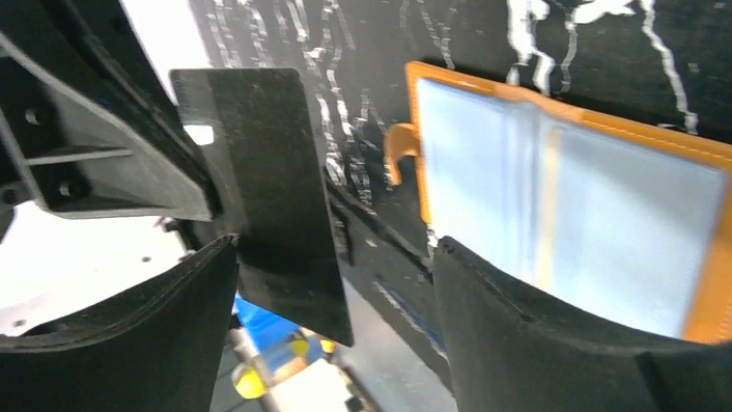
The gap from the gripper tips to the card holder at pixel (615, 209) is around 10.0 cm.
